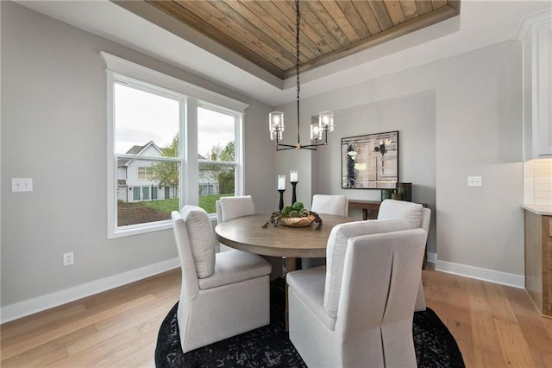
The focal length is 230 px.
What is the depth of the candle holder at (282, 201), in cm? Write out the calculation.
Endpoints: (281, 189), (281, 210)
Physical size ≈ 20.1 cm
Size in pixels = 210 − 189 = 21 px
Distance from the camera = focal length × physical size ÷ size in pixels = 230 × 20.1 ÷ 21 = 220.1 cm
